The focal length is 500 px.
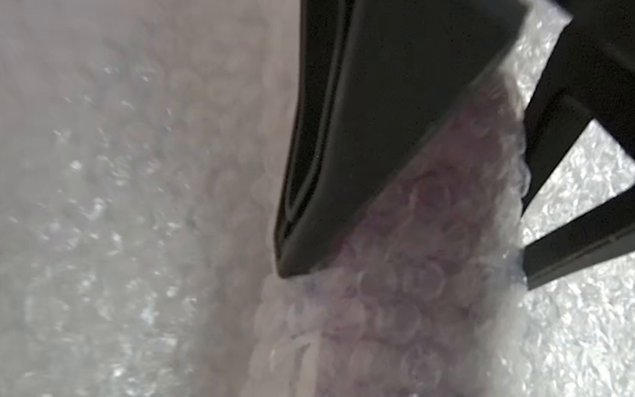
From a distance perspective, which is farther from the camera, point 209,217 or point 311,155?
point 209,217

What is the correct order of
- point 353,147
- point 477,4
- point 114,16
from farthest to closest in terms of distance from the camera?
1. point 114,16
2. point 353,147
3. point 477,4

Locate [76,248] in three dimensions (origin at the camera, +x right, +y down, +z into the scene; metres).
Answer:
(-0.071, 0.015, 0.168)

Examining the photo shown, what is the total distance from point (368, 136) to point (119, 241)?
0.355 feet

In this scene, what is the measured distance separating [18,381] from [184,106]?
9.1cm

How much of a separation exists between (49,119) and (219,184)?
5.4 centimetres

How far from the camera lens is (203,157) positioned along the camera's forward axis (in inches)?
6.89

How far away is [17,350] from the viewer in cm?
16.0

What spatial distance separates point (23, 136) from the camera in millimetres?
176

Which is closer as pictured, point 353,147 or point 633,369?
point 353,147

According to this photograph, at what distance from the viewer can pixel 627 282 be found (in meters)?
0.17

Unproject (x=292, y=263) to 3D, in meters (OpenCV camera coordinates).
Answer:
(-0.005, 0.015, 0.119)

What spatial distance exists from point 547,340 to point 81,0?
19.0cm

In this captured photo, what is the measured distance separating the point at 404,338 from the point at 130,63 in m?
0.13

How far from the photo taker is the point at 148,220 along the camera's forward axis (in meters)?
0.17

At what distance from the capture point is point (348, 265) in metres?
0.12

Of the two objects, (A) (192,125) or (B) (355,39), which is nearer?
(B) (355,39)

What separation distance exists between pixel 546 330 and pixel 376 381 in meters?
0.08

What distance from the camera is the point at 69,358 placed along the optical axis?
159mm

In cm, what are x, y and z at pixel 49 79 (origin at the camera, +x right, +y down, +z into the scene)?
(-8.2, -3.4, 18.1)

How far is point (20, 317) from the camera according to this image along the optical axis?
0.16m

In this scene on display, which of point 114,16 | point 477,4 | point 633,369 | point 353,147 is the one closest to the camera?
point 477,4

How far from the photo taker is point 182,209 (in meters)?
0.17
